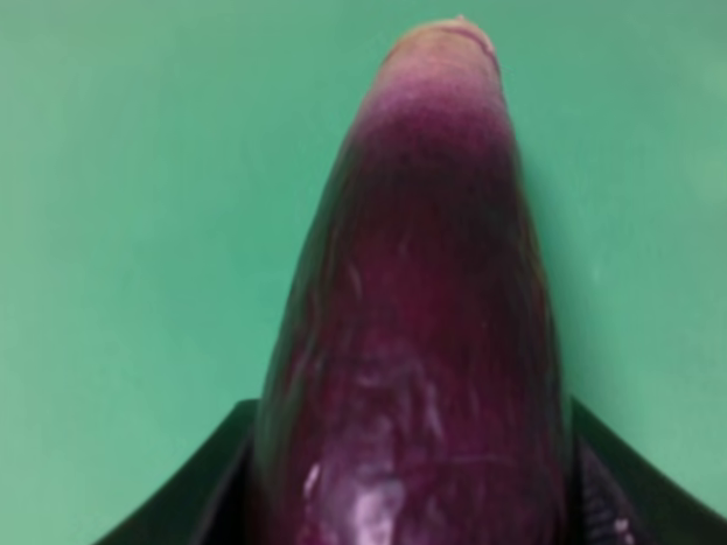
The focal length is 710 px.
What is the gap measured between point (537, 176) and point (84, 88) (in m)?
0.147

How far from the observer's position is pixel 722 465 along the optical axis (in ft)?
0.641

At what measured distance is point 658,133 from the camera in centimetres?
23.1

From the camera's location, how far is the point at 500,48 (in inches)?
9.48

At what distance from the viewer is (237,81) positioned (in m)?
0.232

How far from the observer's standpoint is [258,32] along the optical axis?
239 mm

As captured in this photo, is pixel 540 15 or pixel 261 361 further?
pixel 540 15

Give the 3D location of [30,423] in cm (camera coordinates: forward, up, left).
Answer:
(19.1, -4.0, 8.8)

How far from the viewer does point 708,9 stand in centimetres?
25.0

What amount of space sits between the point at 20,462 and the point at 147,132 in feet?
0.337

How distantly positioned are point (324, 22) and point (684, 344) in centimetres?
15.4

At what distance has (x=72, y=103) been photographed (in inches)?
8.92

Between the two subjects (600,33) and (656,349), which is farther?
(600,33)

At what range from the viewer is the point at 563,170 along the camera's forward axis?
0.225 metres

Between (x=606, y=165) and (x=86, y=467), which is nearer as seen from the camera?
(x=86, y=467)

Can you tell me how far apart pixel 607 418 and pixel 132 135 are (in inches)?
6.48

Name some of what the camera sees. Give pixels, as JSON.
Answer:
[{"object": "eggplant", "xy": [420, 329]}]

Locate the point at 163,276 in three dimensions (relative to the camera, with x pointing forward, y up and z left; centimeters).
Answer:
(20.7, -0.1, 5.8)
